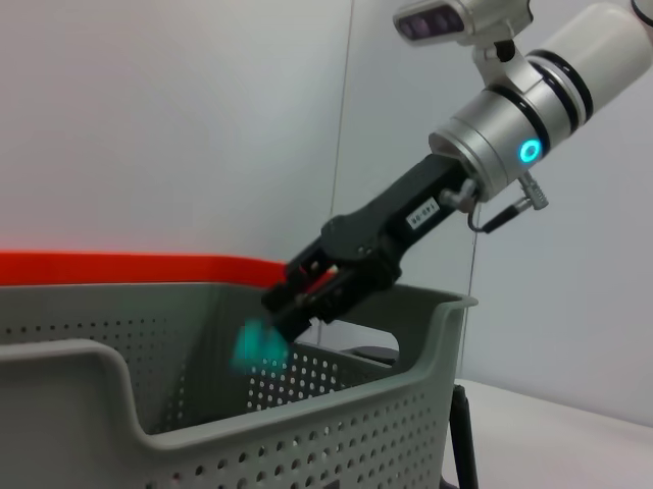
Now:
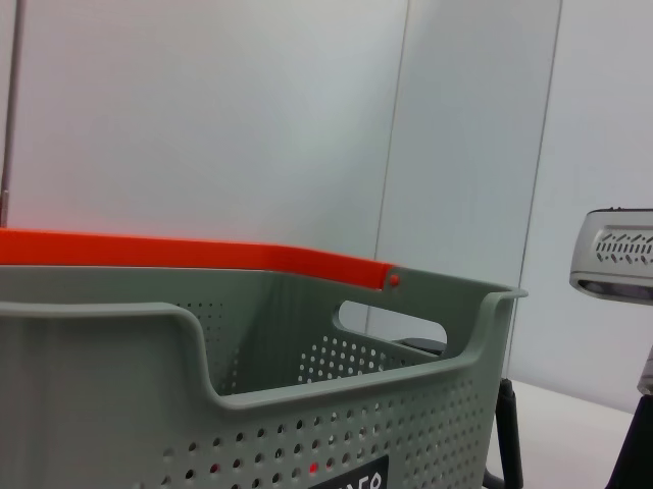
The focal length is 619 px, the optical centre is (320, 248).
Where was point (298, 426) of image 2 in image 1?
[240, 459]
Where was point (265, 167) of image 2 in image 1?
[209, 175]
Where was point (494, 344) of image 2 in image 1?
[445, 356]
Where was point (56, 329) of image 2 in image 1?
out of view
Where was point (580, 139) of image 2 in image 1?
hidden
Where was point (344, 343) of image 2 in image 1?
[295, 356]
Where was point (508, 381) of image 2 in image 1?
[461, 387]
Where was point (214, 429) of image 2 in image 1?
[145, 472]
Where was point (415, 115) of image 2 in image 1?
[362, 119]
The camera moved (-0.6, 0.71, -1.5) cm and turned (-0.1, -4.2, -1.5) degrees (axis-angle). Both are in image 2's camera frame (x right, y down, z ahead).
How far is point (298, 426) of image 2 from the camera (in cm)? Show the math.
Same point in image 1: (240, 459)
Lens distortion: small
Without the rotation = (240, 459) rotated by (0.1, 4.2, 1.5) degrees = (280, 455)
Parallax in y = 455 - 426 = 29 px
Pixels from centre = 455 - 248 = 207 px
Depth = (focal length × move down - pixels from centre × move ahead) / parallax = (619 × 0.71 - 207 × (-1.5)) / 29 = (439.49 - (-310.5)) / 29 = 749.99 / 29 = 25.9 cm
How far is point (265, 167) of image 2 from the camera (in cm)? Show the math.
Same point in image 1: (209, 175)
Lens distortion: small
Without the rotation = (209, 175) rotated by (0.1, 4.2, 1.5) degrees = (257, 172)
Parallax in x = 257 - 265 = -8 px, too small to triangulate
Depth ≈ 57.2 cm
